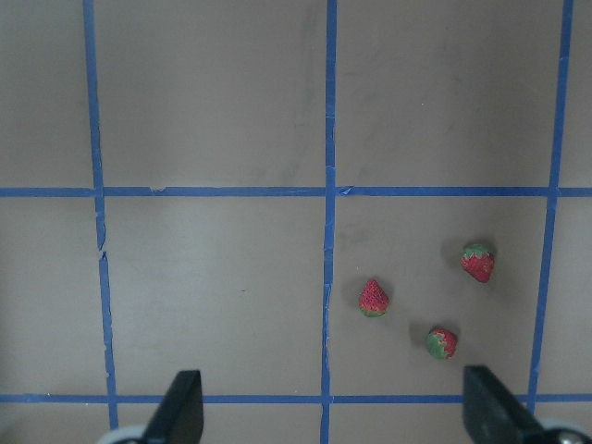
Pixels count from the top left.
width of one of the strawberries	0.031 m
range to the strawberries	0.446 m
